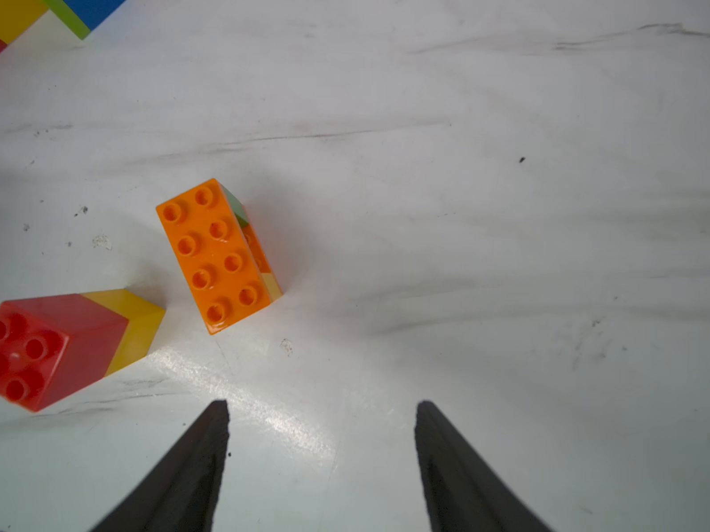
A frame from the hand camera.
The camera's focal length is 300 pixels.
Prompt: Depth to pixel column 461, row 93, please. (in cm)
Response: 21.8 cm

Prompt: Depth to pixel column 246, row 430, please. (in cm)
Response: 18.9 cm

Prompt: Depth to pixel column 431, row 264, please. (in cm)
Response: 21.1 cm

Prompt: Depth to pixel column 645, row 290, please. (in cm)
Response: 23.3 cm

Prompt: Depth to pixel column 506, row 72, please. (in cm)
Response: 22.4 cm

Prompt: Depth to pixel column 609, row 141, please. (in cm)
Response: 23.3 cm

